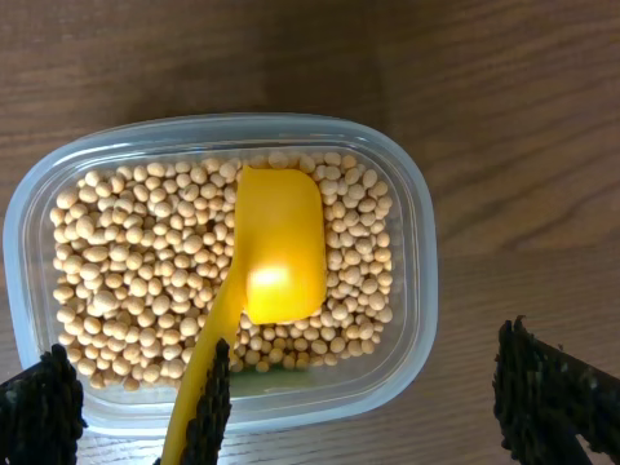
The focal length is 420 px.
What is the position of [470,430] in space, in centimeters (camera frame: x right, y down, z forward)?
(9.3, 11.6, 25.3)

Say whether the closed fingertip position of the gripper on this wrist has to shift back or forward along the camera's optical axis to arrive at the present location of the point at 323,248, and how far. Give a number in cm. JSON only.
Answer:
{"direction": "forward", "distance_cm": 6.7}

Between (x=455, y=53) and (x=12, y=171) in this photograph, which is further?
(x=455, y=53)

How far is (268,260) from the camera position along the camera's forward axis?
0.149 m

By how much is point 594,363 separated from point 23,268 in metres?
0.299

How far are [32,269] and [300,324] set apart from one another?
4.16 inches

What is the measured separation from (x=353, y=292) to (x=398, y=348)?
0.028 m

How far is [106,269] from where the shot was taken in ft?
0.510

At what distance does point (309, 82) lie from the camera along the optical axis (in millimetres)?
218

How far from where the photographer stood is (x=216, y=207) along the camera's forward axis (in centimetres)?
16.2

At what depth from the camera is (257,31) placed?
8.32 inches

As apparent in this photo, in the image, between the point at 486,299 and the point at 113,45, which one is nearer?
the point at 113,45

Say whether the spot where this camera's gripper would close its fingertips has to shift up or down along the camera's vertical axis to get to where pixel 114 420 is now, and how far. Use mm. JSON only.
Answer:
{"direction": "down", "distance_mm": 39}

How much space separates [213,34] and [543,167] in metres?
0.190

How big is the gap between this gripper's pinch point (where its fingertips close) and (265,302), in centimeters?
6.0

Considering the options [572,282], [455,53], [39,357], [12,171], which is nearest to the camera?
[39,357]

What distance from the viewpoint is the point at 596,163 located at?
0.244 meters

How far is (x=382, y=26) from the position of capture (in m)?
0.220

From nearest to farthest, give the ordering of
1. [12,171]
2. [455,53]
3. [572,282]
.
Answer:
[12,171], [455,53], [572,282]

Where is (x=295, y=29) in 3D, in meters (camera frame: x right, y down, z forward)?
(-0.008, -0.104, 0.214)

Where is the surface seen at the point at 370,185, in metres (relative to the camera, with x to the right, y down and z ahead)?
(0.023, -0.019, 0.168)

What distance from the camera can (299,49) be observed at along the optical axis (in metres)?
0.215

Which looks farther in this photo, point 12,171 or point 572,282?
point 572,282

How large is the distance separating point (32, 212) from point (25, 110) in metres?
0.090

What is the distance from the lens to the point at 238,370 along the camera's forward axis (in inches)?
6.96

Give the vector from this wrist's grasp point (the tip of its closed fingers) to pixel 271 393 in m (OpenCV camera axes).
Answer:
(-0.007, 0.030, 0.073)

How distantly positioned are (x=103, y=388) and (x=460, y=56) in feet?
0.767
